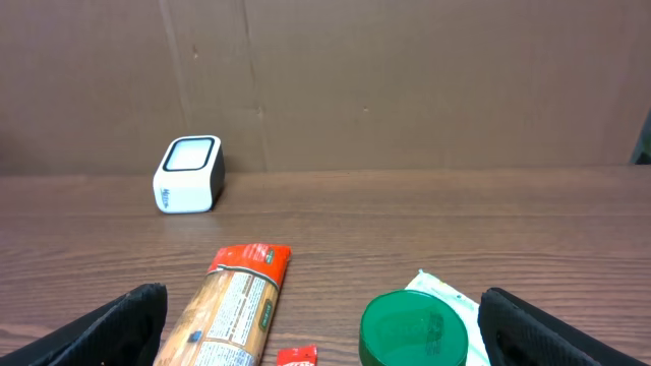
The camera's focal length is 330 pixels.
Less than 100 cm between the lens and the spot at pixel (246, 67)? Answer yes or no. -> yes
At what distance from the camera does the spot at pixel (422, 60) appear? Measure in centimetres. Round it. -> about 55 cm
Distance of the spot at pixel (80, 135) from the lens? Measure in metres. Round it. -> about 0.68 m
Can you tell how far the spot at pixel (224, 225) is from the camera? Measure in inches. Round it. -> about 19 in
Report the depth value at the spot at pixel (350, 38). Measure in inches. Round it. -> about 21 in
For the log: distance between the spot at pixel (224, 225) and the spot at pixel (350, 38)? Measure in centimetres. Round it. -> about 36 cm
